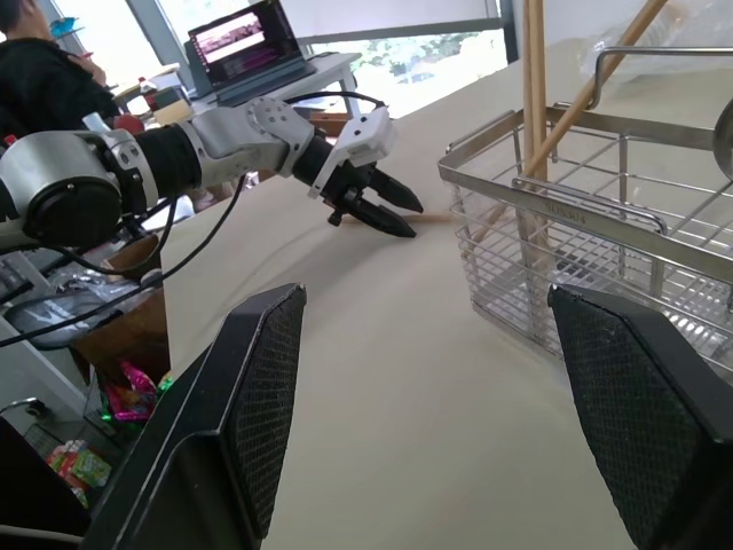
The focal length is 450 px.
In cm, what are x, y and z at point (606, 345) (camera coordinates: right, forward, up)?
(4.3, 7.8, -1.2)

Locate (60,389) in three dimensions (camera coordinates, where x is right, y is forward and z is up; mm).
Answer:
(-799, 1189, -306)

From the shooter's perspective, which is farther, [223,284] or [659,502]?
[223,284]

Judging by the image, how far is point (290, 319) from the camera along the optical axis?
0.090 m

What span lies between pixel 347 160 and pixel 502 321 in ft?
0.704

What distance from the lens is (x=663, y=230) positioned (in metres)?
0.170

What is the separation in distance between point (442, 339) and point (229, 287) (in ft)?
0.848

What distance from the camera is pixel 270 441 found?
0.073m

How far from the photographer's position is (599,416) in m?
0.080

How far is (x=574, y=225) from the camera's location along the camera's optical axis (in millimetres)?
202

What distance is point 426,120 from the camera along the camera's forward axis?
70.5 cm

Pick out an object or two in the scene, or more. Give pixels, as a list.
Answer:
- windows (395, 71)

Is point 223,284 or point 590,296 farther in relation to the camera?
point 223,284

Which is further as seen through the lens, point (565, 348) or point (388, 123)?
point (388, 123)

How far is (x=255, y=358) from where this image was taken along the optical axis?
0.227 ft

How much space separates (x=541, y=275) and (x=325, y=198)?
0.841 ft

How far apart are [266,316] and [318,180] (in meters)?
0.377

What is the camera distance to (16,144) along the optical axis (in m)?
0.323
